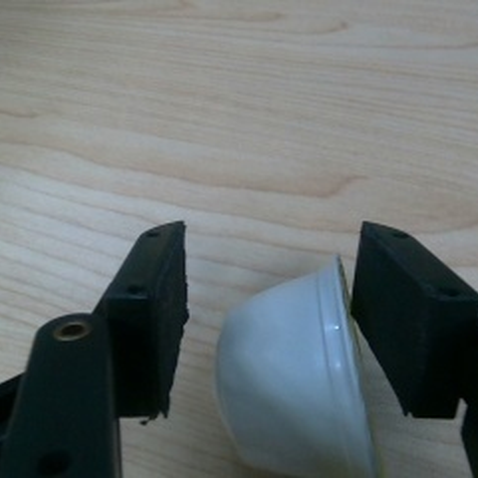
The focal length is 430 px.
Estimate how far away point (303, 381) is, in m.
0.077
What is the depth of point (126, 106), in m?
0.184
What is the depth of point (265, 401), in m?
0.079
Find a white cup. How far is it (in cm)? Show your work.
Pixel: (289, 375)
Endpoints: (216, 391), (361, 365)
Size in pixels = √((361 - 216)² + (391 - 365)²) = 147 px
Physical size ≈ 2.8 cm
Depth = focal length · physical size / size in pixels = 430 · 2.8 / 147 = 8.2 cm
